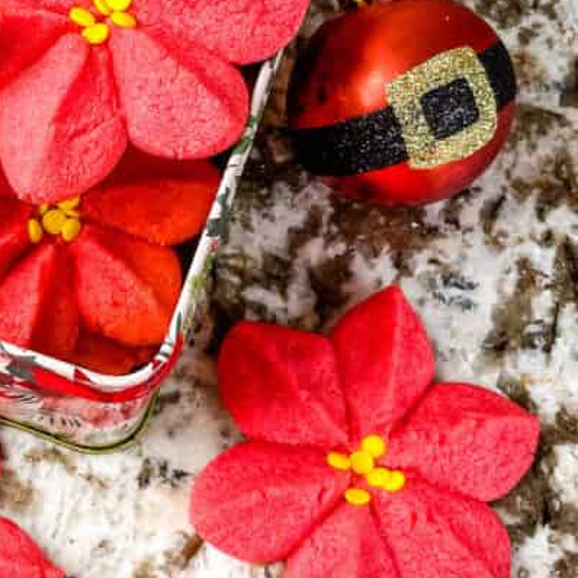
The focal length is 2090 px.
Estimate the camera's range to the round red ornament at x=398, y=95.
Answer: Maybe 20.9 in.
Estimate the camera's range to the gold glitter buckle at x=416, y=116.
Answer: Maybe 20.9 in.
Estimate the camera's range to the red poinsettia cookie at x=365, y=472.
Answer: Maybe 21.5 in.
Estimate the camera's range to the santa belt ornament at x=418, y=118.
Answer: Maybe 20.9 in.
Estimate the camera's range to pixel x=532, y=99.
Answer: Maybe 23.2 in.
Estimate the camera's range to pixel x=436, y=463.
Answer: Maybe 21.5 in.
